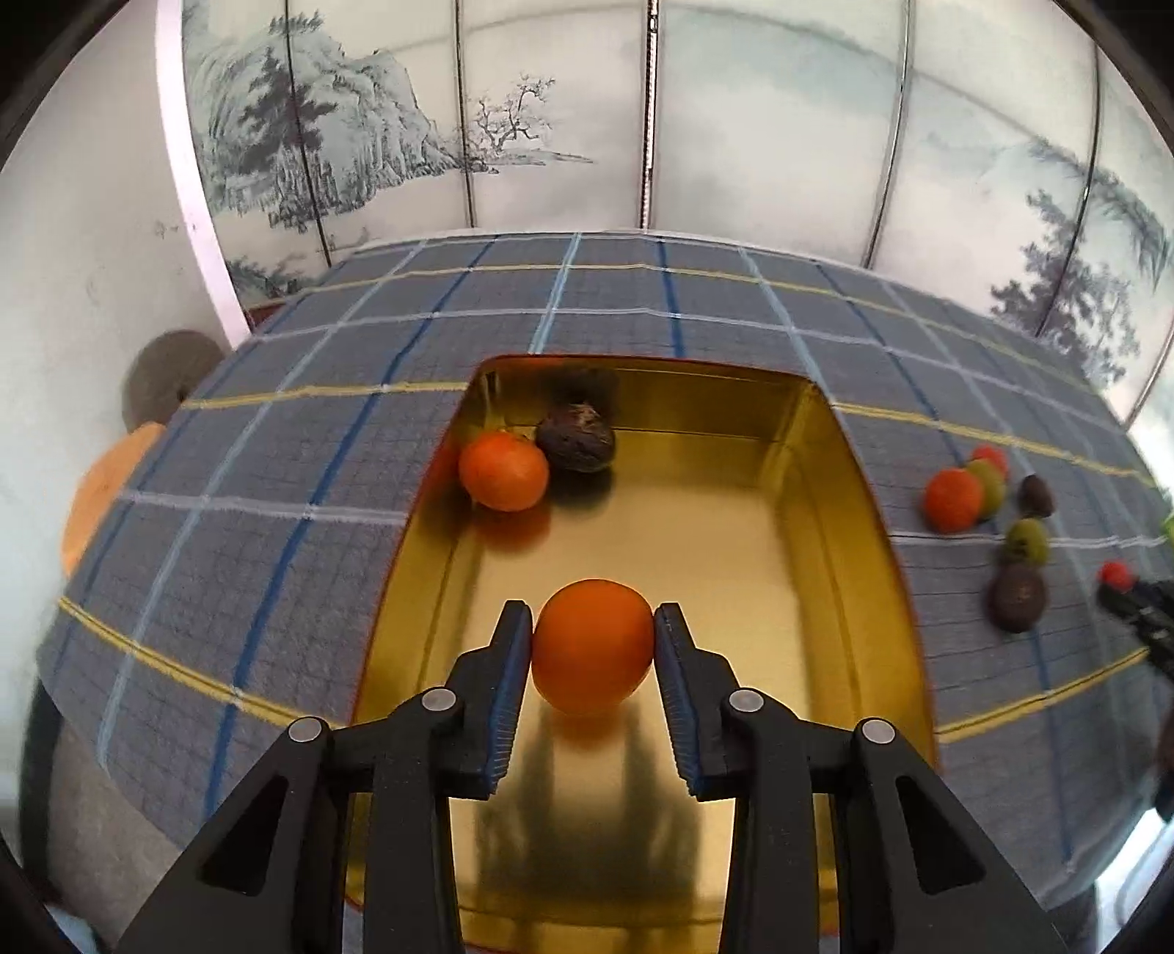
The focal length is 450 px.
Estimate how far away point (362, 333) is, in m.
0.338
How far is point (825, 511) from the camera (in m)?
0.194
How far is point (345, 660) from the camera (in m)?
0.162
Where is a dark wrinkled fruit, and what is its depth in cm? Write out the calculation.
Position in the image: (572, 435)
Endpoints: (574, 403), (574, 471)
Apparent span = 471 - 403 = 68 px
Physical span ~ 3.3 cm
Depth = focal length * physical span / apparent span = 450 * 3.3 / 68 = 21.8 cm
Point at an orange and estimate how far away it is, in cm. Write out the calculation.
Position in the image: (503, 468)
Endpoints: (461, 455), (546, 487)
Apparent span = sqrt((546 - 461)**2 + (487 - 455)**2) = 91 px
Physical span ~ 3.9 cm
Depth = focal length * physical span / apparent span = 450 * 3.9 / 91 = 19.3 cm
